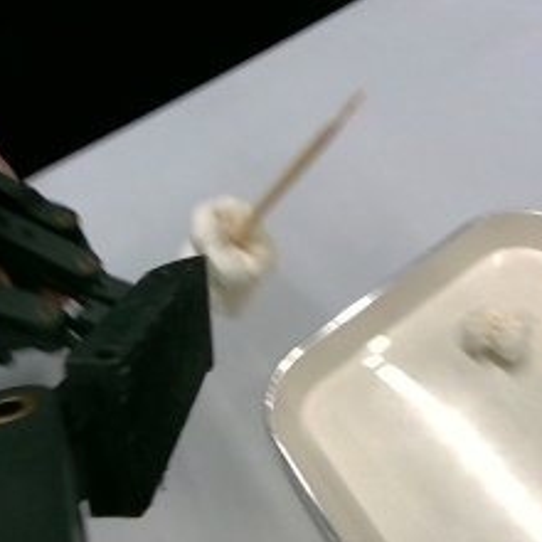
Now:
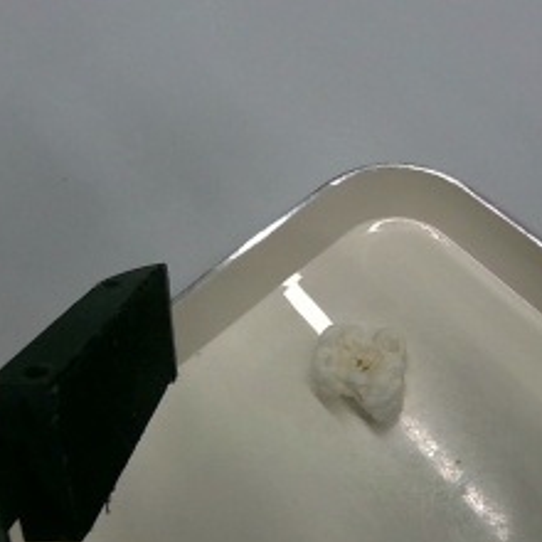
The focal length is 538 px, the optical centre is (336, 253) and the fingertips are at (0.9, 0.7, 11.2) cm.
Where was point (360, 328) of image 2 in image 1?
[495, 307]
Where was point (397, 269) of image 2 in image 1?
[519, 278]
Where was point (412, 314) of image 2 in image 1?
[530, 302]
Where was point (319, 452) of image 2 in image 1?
[469, 385]
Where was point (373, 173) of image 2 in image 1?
[497, 215]
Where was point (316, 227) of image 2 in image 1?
[460, 253]
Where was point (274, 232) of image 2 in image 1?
[433, 254]
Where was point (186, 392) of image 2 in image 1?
[376, 356]
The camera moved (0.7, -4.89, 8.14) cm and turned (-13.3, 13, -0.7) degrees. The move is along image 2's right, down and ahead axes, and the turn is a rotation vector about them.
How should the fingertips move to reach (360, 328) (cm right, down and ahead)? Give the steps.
Same point in image 1: (495, 307)
Lens distortion: small
Corrected for the turn = (495, 307) rotated by (13.3, -13, 0.7) degrees = (368, 182)
Disparity in y = 182 - 328 = -146 px
Pixels from centre = 182 - 253 = -71 px
Depth = (focal length · move down - pixels from centre · move ahead) / disparity = (538 · (-4.89) - (-71) · 8.14) / (-146) = (-2630.82 - (-577.94)) / (-146) = -2052.88 / (-146) = 14.1 cm
Right of the camera = (x - centre x) · depth / focal length = (360 - 336) · 14.1 / 538 = 0.6 cm
Down from the camera = (y - centre y) · depth / focal length = (328 - 253) · 14.1 / 538 = 2.0 cm
From the fingertips = (right, down, depth) - fingertips = (0.6, 2.0, 14.1) - (0.9, 0.7, 11.2) = (-0.3, 1.3, 2.9) cm
Would closing now pinch that exact spot? no
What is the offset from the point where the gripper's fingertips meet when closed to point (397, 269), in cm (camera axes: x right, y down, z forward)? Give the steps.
Same point in image 1: (519, 278)
Lens distortion: small
Corrected for the turn = (519, 278) rotated by (13.3, -13, 0.7) degrees = (392, 155)
Disparity in y = 155 - 269 = -114 px
Pixels from centre = 155 - 253 = -98 px
Depth = (focal length · move down - pixels from centre · move ahead) / disparity = (538 · (-4.89) - (-98) · 8.14) / (-114) = (-2630.82 - (-797.72)) / (-114) = -1833.1 / (-114) = 16.1 cm
Right of the camera = (x - centre x) · depth / focal length = (397 - 336) · 16.1 / 538 = 1.8 cm
Down from the camera = (y - centre y) · depth / focal length = (269 - 253) · 16.1 / 538 = 0.5 cm
From the fingertips = (right, down, depth) - fingertips = (1.8, 0.5, 16.1) - (0.9, 0.7, 11.2) = (0.9, -0.2, 4.9) cm
Would closing now pinch that exact spot? no
